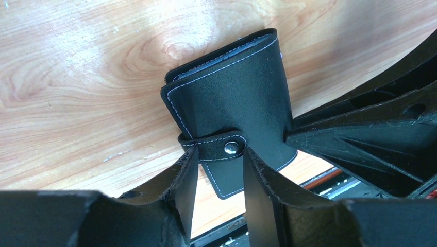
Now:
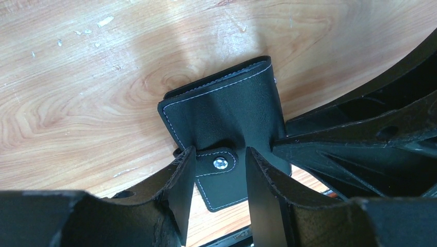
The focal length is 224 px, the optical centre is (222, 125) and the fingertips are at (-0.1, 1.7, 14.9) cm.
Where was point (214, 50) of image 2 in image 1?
[221, 16]
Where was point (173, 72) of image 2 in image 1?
[175, 39]
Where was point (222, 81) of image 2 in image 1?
[229, 58]
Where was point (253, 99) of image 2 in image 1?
[261, 76]
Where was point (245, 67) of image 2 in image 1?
[251, 41]
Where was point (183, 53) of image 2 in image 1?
[187, 18]
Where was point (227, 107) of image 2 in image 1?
[235, 86]
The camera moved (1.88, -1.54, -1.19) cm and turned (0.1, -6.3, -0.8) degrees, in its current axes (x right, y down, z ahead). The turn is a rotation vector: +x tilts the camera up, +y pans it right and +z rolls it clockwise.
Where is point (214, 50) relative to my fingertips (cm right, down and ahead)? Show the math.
In image 1: (221, 16)
Lens distortion: small
With the camera's turn undone = (221, 16) rotated by (-0.1, 6.3, 0.8) degrees = (247, 16)
Disparity in y = 16 - 50 = -34 px
Pixels from centre = 16 - 125 = -109 px
Depth = (focal length * move down - pixels from centre * move ahead) / disparity = (224 * (-1.54) - (-109) * (-1.19)) / (-34) = (-344.96 - 129.71) / (-34) = -474.67 / (-34) = 14.0 cm
Right of the camera = (x - centre x) * depth / focal length = (214 - 222) * 14.0 / 224 = -0.5 cm
Down from the camera = (y - centre y) * depth / focal length = (50 - 125) * 14.0 / 224 = -4.7 cm
Offset = (right, down, depth) - fingertips = (-0.5, -4.7, 14.0) - (-0.1, 1.7, 14.9) = (-0.4, -6.4, -0.9) cm
Is that point where the fingertips would close? no
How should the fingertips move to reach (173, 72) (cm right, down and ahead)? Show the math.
In image 1: (175, 39)
Lens distortion: small
With the camera's turn undone = (175, 39) rotated by (-0.1, 6.3, 0.8) degrees = (201, 40)
Disparity in y = 40 - 72 = -32 px
Pixels from centre = 40 - 125 = -85 px
Depth = (focal length * move down - pixels from centre * move ahead) / disparity = (224 * (-1.54) - (-85) * (-1.19)) / (-32) = (-344.96 - 101.15) / (-32) = -446.11 / (-32) = 13.9 cm
Right of the camera = (x - centre x) * depth / focal length = (173 - 222) * 13.9 / 224 = -3.0 cm
Down from the camera = (y - centre y) * depth / focal length = (72 - 125) * 13.9 / 224 = -3.3 cm
Offset = (right, down, depth) - fingertips = (-3.0, -3.3, 13.9) - (-0.1, 1.7, 14.9) = (-2.9, -5.0, -1.0) cm
Is that point where the fingertips would close? no
